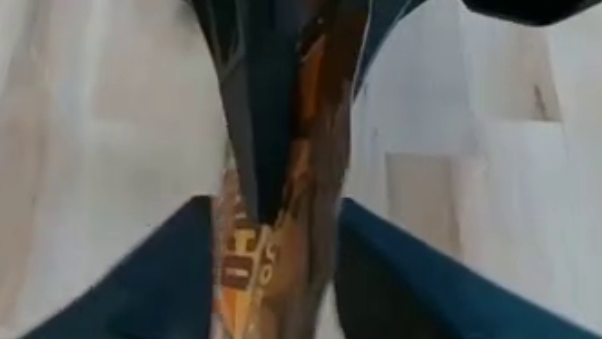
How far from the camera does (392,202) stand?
0.867 feet

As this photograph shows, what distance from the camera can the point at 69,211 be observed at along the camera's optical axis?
0.234m

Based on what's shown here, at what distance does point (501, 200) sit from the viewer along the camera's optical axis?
27.5 cm

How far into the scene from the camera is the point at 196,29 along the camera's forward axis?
0.900 ft

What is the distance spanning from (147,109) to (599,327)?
0.209 meters

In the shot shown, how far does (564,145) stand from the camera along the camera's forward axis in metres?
0.291

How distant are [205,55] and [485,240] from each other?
0.483 ft

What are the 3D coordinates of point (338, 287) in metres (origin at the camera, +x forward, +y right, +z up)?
(0.099, 0.006, -0.019)

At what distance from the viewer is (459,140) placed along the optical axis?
28.1 cm

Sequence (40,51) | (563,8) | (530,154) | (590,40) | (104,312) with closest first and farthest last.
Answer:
(104,312) → (563,8) → (40,51) → (530,154) → (590,40)

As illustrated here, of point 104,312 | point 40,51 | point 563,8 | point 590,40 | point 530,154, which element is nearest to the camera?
point 104,312

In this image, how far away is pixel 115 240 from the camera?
0.770 ft

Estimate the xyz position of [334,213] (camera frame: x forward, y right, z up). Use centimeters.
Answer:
(10.6, 0.5, -0.7)

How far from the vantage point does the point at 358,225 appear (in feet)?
0.308

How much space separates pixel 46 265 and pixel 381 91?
167mm

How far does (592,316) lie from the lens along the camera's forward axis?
26.5cm

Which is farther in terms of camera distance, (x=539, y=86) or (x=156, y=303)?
(x=539, y=86)

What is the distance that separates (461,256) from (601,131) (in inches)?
3.85

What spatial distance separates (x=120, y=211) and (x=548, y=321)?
199mm

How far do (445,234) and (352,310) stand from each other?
0.179m

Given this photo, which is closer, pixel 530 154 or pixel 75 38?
pixel 75 38

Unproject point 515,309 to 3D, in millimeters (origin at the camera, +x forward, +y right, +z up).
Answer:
(70, 23, -15)

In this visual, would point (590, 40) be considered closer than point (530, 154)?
No
